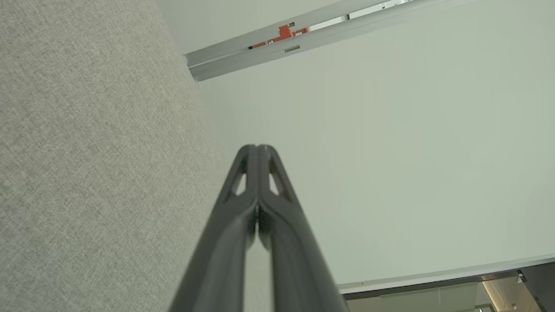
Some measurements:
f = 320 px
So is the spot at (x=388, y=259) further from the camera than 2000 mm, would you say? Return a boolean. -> false
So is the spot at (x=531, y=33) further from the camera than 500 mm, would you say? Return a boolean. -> true
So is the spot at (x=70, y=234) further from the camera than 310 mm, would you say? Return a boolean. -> false
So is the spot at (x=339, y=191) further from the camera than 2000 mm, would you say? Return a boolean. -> false
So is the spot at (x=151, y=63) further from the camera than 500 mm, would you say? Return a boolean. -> false
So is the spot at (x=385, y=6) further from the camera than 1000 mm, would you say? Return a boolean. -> false
